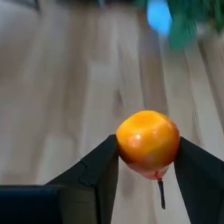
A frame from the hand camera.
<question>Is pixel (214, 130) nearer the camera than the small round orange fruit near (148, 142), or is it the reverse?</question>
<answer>small round orange fruit near (148, 142)</answer>
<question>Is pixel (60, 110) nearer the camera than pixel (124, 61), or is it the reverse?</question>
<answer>pixel (60, 110)</answer>
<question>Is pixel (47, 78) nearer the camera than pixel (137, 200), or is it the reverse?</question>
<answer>pixel (137, 200)</answer>
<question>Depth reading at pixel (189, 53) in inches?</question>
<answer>16.0</answer>
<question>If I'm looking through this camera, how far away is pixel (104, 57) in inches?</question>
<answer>14.6</answer>
